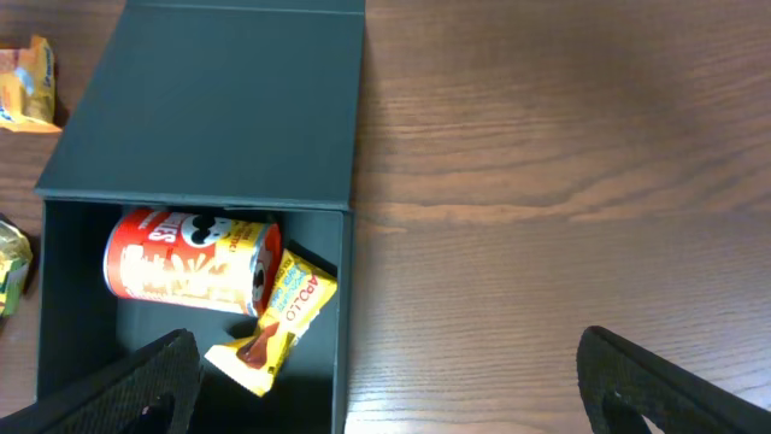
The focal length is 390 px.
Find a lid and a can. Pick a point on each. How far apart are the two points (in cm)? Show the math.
Lid: pixel (212, 124), depth ~ 27.4 cm
Can: pixel (186, 259), depth ~ 25.9 cm
Difference in the image plane ~ 9.4 cm
Depth difference = 27.4 - 25.9 = 1.5 cm
Total distance = sqrt(difference in the image plane**2 + depth difference**2) = sqrt(9.4**2 + 1.5**2) = 9.5 cm
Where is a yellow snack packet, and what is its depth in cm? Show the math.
Position in the image: (25, 62)
Opposite edges: (30, 45), (30, 132)
Span in the image = 132 - 45 = 87 px
Physical span ~ 6.7 cm
Depth = focal length * physical span / span in the image = 390 * 6.7 / 87 = 30.0 cm
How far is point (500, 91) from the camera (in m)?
0.33
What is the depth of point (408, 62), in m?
0.33
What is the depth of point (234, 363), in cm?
30.2
